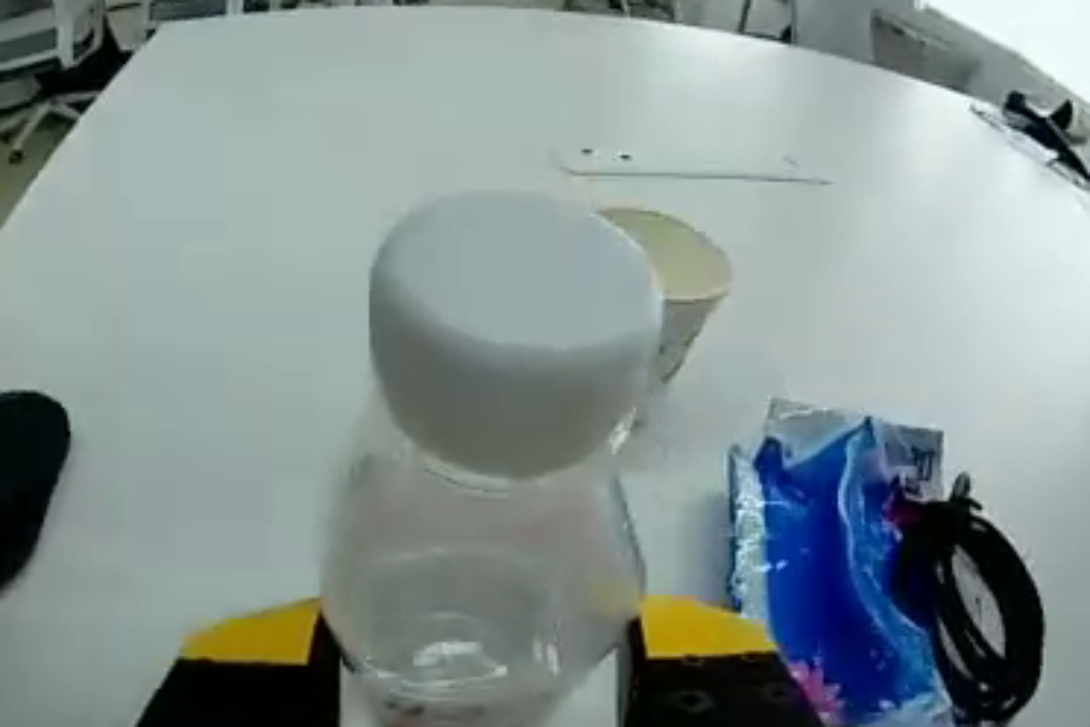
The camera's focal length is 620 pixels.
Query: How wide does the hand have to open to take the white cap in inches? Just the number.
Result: 1.1
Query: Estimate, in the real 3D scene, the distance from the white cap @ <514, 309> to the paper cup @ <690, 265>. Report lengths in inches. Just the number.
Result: 8.3
